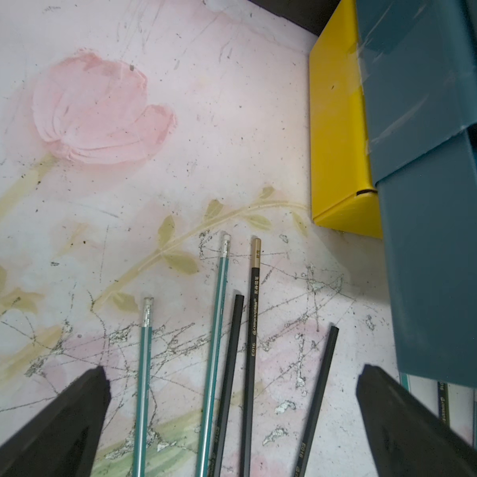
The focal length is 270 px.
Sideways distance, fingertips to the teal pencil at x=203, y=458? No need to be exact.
Left by 2 centimetres
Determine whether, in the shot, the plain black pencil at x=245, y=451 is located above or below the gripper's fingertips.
Below
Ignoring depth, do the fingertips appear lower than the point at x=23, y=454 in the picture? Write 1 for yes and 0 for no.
0
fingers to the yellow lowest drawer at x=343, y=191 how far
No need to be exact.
17 centimetres
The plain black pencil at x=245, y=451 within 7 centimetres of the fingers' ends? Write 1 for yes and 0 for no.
0
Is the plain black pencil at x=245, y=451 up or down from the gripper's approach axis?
Down
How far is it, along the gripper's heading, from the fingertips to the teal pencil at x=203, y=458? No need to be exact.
3 centimetres
